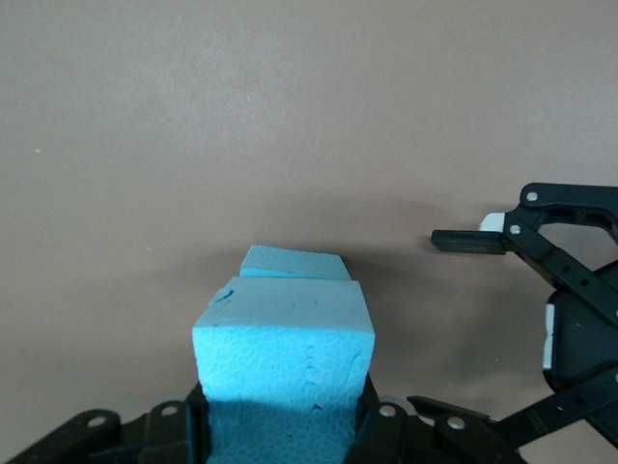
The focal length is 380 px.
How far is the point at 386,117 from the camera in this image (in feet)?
0.787

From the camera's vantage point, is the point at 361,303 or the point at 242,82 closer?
the point at 361,303

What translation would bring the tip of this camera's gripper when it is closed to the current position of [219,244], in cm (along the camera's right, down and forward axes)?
(-5.1, -5.7, 8.3)

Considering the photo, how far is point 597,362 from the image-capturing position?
0.474 feet

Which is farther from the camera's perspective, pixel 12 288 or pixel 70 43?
pixel 12 288

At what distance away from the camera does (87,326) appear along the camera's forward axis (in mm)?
251

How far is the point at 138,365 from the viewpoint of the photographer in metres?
0.258

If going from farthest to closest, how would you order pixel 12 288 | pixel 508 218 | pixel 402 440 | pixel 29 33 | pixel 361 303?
pixel 12 288
pixel 29 33
pixel 508 218
pixel 361 303
pixel 402 440

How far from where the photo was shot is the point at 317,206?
24.7cm

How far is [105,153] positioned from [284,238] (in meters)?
0.124

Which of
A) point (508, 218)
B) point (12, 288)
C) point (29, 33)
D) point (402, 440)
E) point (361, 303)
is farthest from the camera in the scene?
point (12, 288)

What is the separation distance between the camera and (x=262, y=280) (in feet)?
0.525

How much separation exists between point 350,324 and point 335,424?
3.3 centimetres

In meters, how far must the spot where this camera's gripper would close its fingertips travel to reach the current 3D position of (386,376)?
0.132

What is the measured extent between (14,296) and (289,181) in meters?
0.195

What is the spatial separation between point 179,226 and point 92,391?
134 mm

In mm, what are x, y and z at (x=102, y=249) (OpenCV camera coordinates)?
(-136, 9, 242)

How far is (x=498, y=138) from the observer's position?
0.247 meters

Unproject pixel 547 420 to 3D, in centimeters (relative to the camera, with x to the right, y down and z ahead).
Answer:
(9.1, 7.1, 14.3)

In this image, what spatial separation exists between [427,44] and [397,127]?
5.3 cm

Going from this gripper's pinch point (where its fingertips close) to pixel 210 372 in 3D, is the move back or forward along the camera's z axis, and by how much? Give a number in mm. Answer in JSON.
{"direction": "back", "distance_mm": 49}

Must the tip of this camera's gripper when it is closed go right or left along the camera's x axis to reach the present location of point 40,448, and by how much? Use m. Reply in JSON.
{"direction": "left", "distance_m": 0.061}

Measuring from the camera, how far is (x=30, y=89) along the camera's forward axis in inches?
8.76

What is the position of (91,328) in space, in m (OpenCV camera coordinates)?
(-0.149, 0.062, 0.251)

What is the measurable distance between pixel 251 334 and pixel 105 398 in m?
0.213

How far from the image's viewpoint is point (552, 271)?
0.154 m
